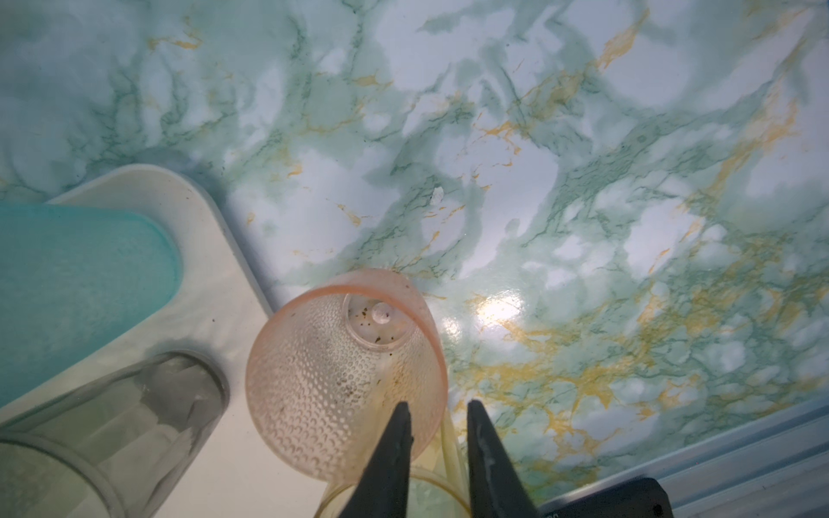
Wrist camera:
how far should the hand go to the side and up or down to be in front of the short faceted grey tumbler near column 96, row 454
Measure in inches.

left by 5.4 inches; down by 1.3 inches

Measured only along the gripper's pointing direction, how far away from the fingertips is the short faceted grey tumbler near column 96, row 454 in inches?

0.3 inches

